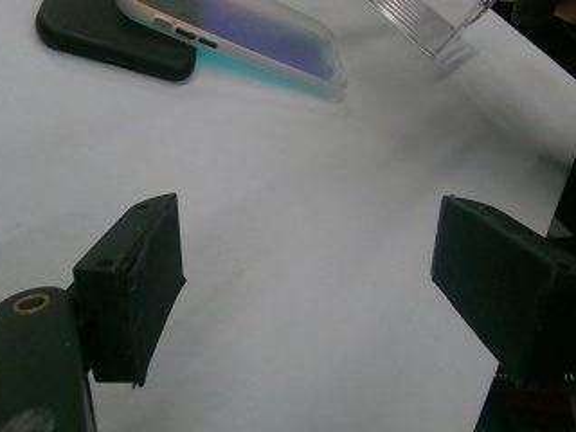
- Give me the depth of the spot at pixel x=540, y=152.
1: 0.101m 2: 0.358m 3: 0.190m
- 2
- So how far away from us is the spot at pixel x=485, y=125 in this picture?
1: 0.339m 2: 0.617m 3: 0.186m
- 1
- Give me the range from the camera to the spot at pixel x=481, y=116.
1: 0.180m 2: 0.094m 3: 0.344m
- 3
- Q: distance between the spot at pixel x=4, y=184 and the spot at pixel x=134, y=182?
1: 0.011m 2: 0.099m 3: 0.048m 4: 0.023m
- 3
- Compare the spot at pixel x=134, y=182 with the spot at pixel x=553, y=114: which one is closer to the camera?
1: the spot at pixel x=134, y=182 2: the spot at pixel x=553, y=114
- 1
